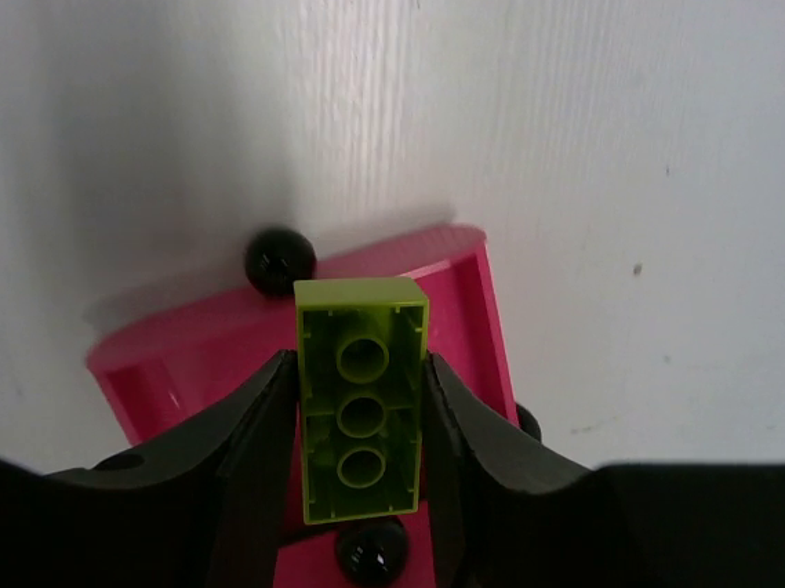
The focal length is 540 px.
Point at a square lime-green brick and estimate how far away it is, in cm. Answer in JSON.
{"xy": [360, 325], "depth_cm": 13.2}
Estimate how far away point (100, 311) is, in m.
0.246
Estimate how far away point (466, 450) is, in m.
0.081
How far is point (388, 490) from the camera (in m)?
0.149
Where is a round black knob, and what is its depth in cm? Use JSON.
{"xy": [280, 258], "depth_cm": 22.1}
